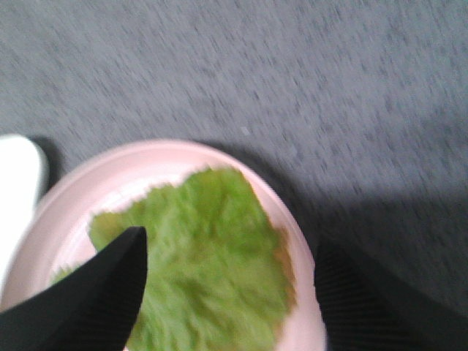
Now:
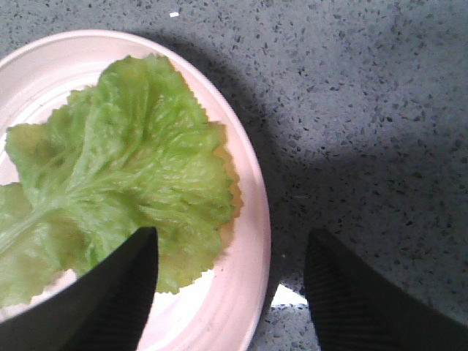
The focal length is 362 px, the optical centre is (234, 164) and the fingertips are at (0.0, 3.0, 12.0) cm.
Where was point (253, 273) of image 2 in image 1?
out of view
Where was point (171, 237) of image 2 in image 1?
[226, 329]
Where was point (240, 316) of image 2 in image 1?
out of view
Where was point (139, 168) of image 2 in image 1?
[203, 260]
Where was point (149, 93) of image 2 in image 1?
[221, 198]
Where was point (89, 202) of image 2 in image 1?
[156, 288]
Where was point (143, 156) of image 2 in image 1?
[208, 250]
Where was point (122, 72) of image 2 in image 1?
[202, 181]
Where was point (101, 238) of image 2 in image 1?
[162, 322]
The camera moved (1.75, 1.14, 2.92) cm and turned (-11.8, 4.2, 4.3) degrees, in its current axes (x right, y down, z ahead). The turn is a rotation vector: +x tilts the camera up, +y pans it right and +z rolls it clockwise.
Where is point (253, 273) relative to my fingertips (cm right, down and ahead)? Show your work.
Same point in image 1: out of view, so can't triangulate
Depth by eye ≈ 16.4 cm
Right of the camera = (x − centre x) × depth / focal length = (253 − 234) × 16.4 / 362 = 0.9 cm
Down from the camera = (y − centre y) × depth / focal length = (273 − 164) × 16.4 / 362 = 4.9 cm
From the fingertips = (right, down, depth) − fingertips = (0.9, 4.9, 16.4) − (0.0, 3.0, 12.0) = (0.9, 1.9, 4.4) cm
Between the fingers? no
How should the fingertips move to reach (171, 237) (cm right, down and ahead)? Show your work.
Same point in image 1: (226, 329)
Lens distortion: small
Without the rotation = (226, 329) rotated by (11.8, -4.2, -4.3) degrees = (210, 247)
Disparity in x = 210 − 171 = 39 px
Pixels from centre = 210 − 234 = -24 px
Depth = (focal length × move right − pixels from centre × move ahead) / disparity = (362 × 1.75 − (-24) × 2.92) / 39 = (633.5 − (-70.08)) / 39 = 703.58 / 39 = 18.0 cm
Right of the camera = (x − centre x) × depth / focal length = (171 − 234) × 18.0 / 362 = -3.1 cm
Down from the camera = (y − centre y) × depth / focal length = (237 − 164) × 18.0 / 362 = 3.6 cm
From the fingertips = (right, down, depth) − fingertips = (-3.1, 3.6, 18.0) − (0.0, 3.0, 12.0) = (-3.1, 0.6, 6.0) cm
Between the fingers? no
